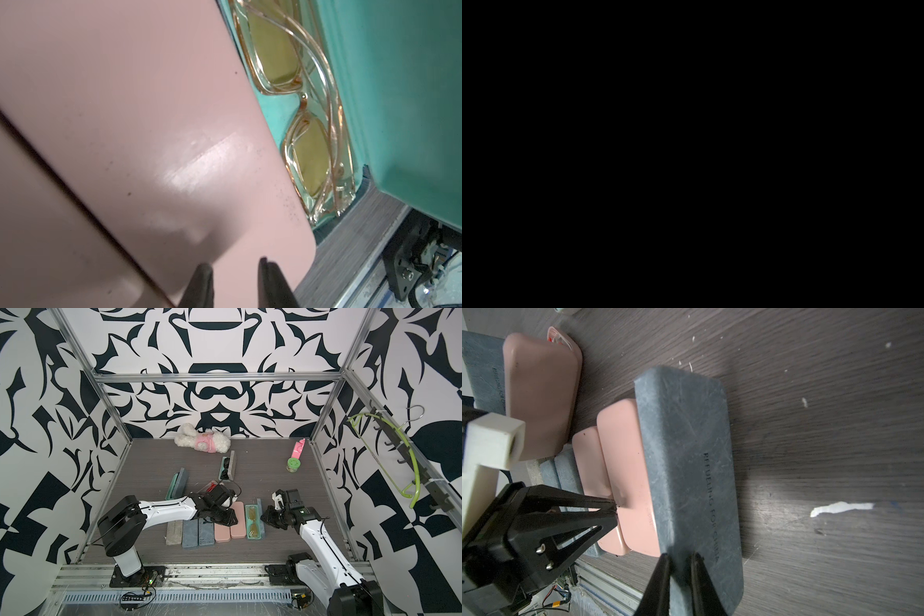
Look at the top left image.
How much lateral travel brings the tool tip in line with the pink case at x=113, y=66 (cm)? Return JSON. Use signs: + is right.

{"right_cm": -3.3}

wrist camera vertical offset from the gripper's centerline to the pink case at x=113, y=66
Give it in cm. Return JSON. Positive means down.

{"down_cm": -7.0}

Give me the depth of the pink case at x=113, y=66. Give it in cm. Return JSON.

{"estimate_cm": 7.2}

